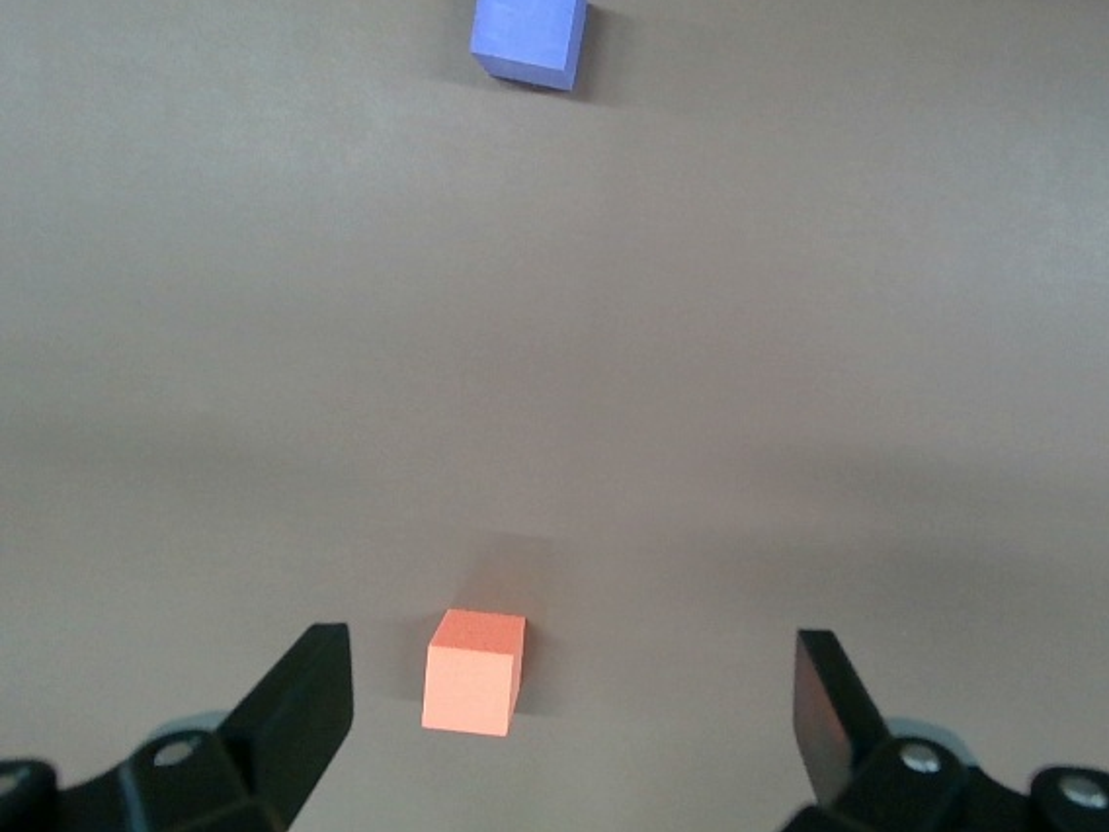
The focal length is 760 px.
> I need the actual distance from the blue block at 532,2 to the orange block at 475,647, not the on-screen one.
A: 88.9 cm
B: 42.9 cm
B
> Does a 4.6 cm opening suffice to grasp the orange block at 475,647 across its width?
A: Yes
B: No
B
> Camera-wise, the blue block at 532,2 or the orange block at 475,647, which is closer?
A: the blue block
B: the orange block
A
